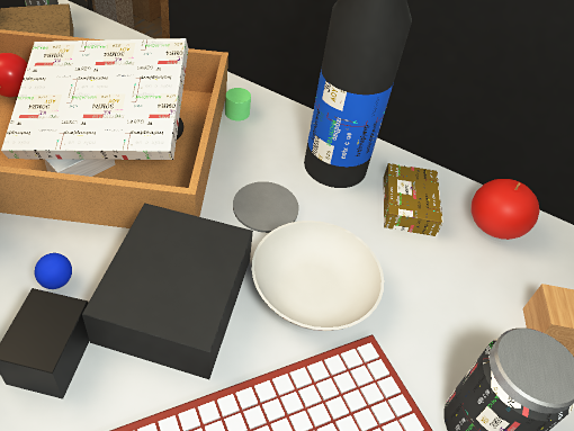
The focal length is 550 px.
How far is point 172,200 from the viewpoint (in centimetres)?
62.0

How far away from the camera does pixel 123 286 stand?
54.1 centimetres

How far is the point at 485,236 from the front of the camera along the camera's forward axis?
28.48 inches

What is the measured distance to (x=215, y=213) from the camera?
69.5 centimetres

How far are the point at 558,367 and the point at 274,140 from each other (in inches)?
18.46

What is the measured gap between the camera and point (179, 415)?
50.8 cm

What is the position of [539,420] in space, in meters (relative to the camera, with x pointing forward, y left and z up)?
(0.455, -0.191, -0.155)

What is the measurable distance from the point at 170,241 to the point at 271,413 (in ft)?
0.658

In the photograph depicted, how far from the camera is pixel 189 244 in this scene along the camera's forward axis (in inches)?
23.06

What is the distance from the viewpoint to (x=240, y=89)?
0.819 metres

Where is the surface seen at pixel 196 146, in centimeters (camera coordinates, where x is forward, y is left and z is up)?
(76.9, 13.1, 9.8)

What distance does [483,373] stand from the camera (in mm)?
477

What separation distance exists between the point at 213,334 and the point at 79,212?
0.249 m

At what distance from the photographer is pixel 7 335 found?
494mm

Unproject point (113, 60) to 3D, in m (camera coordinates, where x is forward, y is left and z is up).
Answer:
(0.708, 0.236, 0.210)
